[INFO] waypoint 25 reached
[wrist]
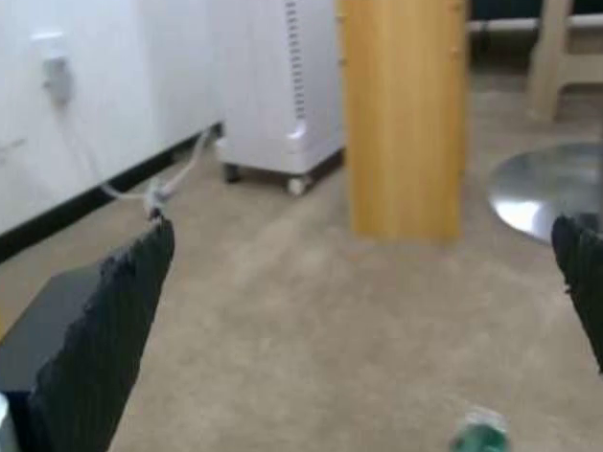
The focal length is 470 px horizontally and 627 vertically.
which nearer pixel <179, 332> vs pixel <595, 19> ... Pixel <179, 332>.
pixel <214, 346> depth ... 0.78 metres.
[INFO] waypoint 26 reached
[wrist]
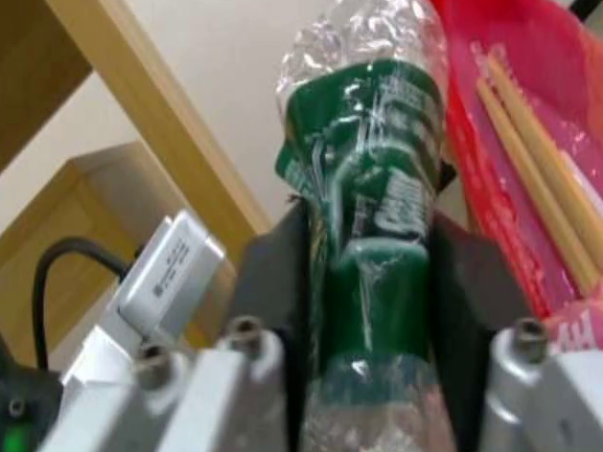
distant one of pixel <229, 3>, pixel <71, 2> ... Pixel <229, 3>.
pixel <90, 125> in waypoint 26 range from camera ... 0.89 metres.
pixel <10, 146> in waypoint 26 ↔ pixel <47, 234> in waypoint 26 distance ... 0.24 metres.
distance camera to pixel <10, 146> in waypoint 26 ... 0.61 metres.
